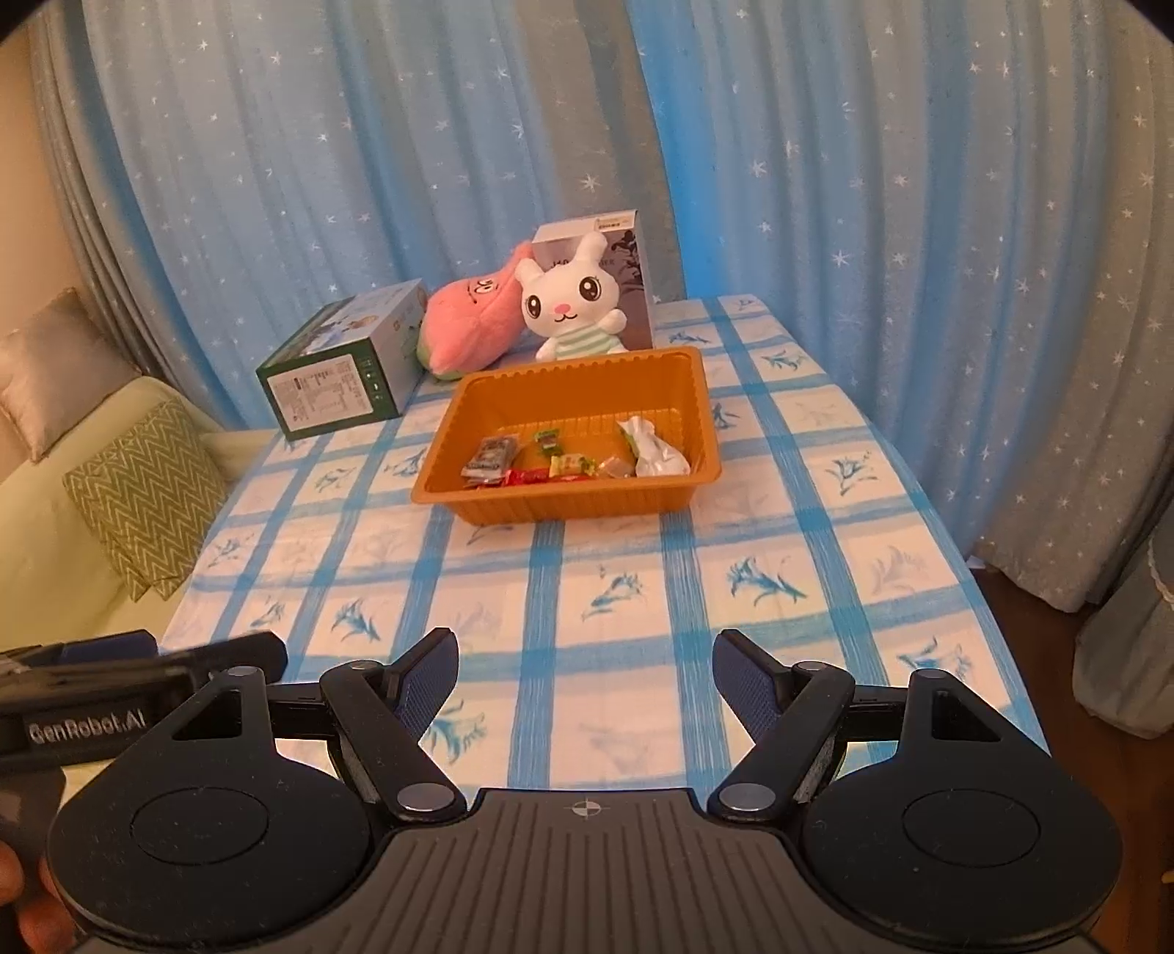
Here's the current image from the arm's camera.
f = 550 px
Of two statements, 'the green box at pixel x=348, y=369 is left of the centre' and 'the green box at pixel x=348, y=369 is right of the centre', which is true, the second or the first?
The first.
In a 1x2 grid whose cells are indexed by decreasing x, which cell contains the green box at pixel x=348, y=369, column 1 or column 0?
Column 1.
